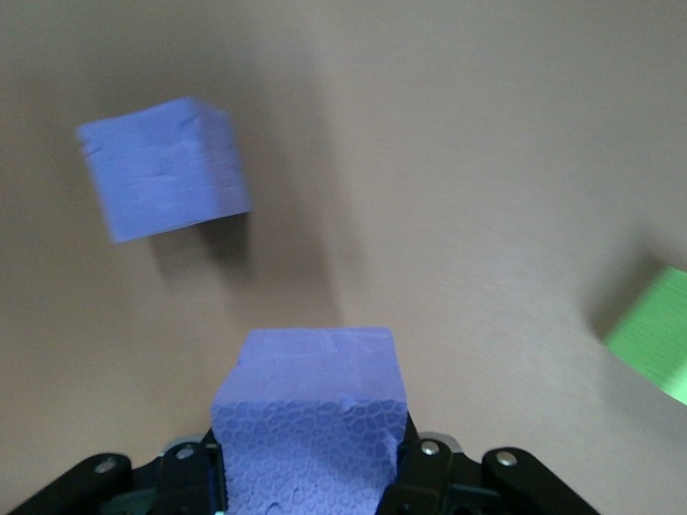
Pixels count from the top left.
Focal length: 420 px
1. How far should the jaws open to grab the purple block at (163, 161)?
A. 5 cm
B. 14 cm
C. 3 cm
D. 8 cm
D. 8 cm
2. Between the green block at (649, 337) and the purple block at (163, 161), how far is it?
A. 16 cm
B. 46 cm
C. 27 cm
C. 27 cm
